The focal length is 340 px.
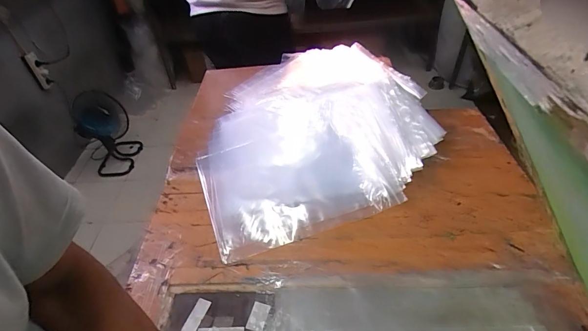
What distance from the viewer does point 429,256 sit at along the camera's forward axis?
1.862 feet

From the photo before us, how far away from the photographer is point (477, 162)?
0.72 meters

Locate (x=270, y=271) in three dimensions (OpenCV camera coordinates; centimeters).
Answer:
(-3.9, 17.6, 56.4)

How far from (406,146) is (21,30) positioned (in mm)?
1721

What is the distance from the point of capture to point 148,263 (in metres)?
0.58

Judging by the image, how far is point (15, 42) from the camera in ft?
4.80

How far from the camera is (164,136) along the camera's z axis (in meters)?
1.93

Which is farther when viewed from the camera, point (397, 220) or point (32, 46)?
point (32, 46)

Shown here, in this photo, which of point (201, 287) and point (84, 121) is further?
point (84, 121)

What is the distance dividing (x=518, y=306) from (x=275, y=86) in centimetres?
71.6

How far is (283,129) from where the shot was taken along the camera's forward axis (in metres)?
0.78

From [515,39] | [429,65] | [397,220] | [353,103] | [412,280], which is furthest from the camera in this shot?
[429,65]

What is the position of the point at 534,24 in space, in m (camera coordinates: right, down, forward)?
(0.121, -0.071, 0.172)

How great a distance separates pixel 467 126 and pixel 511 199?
0.716 ft

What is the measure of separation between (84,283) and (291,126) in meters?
0.51

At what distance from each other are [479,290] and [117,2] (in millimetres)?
2088

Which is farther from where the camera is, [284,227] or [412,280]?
[284,227]

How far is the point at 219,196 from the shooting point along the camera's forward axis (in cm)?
68.2

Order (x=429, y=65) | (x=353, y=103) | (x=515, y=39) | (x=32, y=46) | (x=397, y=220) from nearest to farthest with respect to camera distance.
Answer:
(x=515, y=39) → (x=397, y=220) → (x=353, y=103) → (x=32, y=46) → (x=429, y=65)

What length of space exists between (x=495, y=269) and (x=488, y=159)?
271 mm

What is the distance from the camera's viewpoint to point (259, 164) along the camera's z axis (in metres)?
0.74

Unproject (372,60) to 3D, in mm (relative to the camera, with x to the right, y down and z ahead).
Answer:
(212, -283, 917)

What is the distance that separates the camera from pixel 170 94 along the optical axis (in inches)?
84.55
